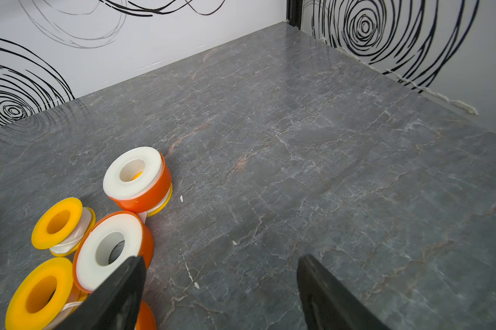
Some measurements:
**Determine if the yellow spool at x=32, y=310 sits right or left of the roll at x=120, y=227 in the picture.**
Left.

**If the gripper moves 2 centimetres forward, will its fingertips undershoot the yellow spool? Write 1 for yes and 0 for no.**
1

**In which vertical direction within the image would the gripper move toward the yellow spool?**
Down.

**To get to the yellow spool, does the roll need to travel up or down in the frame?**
Down.

